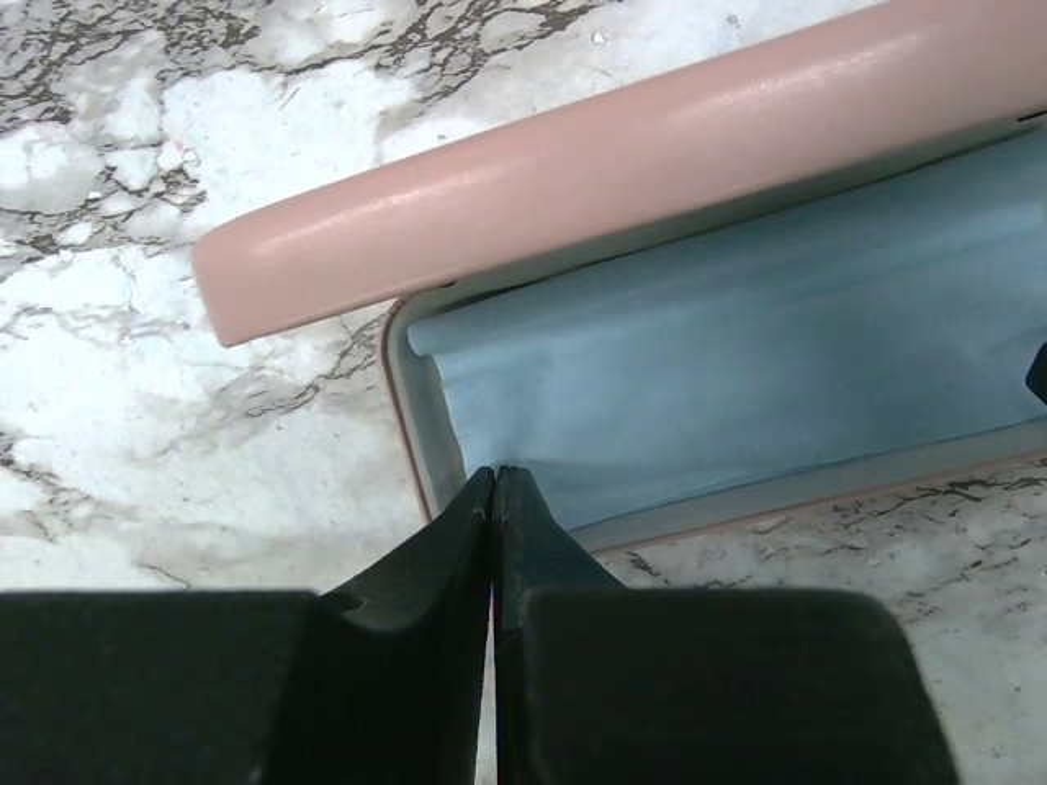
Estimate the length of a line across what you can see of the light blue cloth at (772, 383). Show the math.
Physical size ≈ 5.8 cm
Opposite edges: (725, 228), (800, 472)
Apparent size = sqrt((800 - 725)^2 + (472 - 228)^2) = 255 px
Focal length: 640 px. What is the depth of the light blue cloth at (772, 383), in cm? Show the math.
Depth = focal length * physical size / apparent size = 640 * 5.8 / 255 = 14.6 cm
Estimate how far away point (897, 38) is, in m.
0.067
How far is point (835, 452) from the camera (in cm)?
14.6
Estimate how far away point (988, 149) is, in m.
0.132
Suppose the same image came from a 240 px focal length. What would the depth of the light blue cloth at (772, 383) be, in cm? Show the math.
Depth = focal length * physical size / apparent size = 240 * 5.8 / 255 = 5.5 cm
